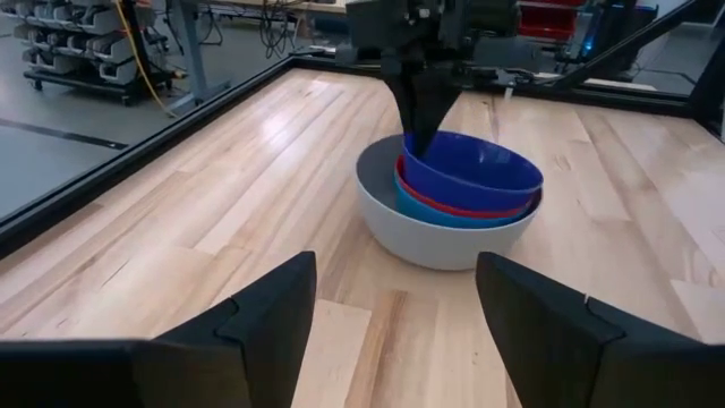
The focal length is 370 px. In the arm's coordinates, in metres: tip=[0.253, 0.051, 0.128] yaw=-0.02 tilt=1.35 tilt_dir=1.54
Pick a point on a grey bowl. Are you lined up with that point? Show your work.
Grey bowl: at (436, 247)
Spot straight below the gripper: below the picture
Gap right in the picture: about 0.046 m
Gap up in the picture: about 0.130 m
Picture right, in the arm's axes = (cos(yaw), sin(yaw)) = (cos(-0.02), sin(-0.02)) = (1.000, -0.020)
Picture up, in the arm's axes = (-sin(yaw), cos(yaw)) = (0.020, 1.000)
Move = gap right * picture right + gap up * picture up = 0.046 * (1.000, -0.020) + 0.130 * (0.020, 1.000) = (0.049, 0.129) m
Target = tip + move = (0.253, 0.051) + (0.049, 0.129) = (0.302, 0.180) m
Distance to move = sqrt(0.049^2 + 0.129^2) = 0.138 m
Lined up (within 0.02 m)? 0.138 >= 0.02, so no
